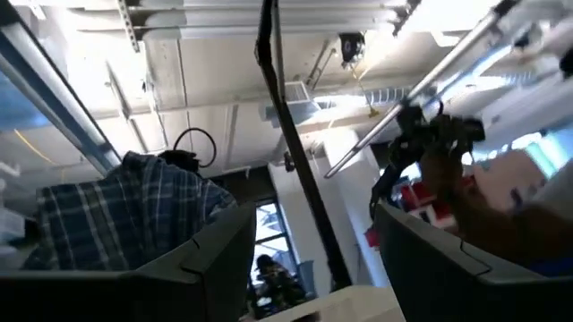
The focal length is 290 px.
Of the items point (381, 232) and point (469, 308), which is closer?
point (469, 308)

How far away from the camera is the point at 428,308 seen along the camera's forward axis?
7.1cm

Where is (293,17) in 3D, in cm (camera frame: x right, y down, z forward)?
(2.7, -96.8, 191.1)

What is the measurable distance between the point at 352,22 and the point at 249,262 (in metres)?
2.223

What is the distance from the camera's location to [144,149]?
309.6cm

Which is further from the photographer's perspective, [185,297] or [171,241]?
[171,241]

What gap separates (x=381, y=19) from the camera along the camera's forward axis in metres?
2.077

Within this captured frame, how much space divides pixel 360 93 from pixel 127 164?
280.3cm

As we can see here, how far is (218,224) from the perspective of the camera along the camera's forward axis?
0.272 feet

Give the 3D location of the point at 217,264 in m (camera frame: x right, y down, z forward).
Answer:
(-0.016, 0.023, 0.065)

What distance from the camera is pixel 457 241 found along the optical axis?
2.71 inches

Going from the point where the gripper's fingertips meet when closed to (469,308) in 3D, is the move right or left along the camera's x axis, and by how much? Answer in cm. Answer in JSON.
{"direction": "right", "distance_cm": 2.5}

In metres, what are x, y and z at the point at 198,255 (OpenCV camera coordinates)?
(-0.020, 0.021, 0.065)

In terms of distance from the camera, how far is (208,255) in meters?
0.065

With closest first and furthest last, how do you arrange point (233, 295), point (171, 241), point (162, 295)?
point (162, 295), point (233, 295), point (171, 241)

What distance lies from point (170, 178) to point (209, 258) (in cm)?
43.8

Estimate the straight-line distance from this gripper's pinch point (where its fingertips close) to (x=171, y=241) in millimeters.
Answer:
394

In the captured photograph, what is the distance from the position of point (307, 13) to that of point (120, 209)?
1882 millimetres

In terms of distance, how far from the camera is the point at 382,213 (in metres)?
0.095

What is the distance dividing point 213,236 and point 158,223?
0.406 metres

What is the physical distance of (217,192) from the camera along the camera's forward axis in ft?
1.617

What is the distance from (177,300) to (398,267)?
63 mm

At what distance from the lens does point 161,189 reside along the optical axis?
17.63 inches

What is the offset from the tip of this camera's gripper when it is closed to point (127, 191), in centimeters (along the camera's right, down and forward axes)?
(-26.6, 2.6, 34.7)

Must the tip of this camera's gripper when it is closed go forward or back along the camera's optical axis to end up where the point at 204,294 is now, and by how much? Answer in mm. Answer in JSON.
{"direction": "back", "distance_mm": 51}

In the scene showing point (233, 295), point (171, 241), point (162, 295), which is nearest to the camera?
point (162, 295)

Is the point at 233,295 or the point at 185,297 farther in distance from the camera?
the point at 233,295
